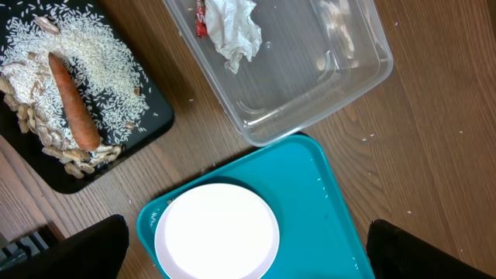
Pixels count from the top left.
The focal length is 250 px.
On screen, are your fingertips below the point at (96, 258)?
No
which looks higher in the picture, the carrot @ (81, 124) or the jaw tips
The carrot @ (81, 124)
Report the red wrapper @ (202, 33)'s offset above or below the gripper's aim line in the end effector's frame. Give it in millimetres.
Up 54 mm
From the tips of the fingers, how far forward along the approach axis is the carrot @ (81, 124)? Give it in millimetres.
217 mm
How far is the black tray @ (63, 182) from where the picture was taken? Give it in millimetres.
336 mm
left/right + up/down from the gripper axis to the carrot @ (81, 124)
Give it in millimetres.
Left 209 mm, then down 47 mm
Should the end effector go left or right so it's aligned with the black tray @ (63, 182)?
Left
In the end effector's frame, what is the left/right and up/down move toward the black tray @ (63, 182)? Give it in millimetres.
Left 251 mm, then down 127 mm
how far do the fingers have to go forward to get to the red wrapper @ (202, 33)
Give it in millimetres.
278 mm
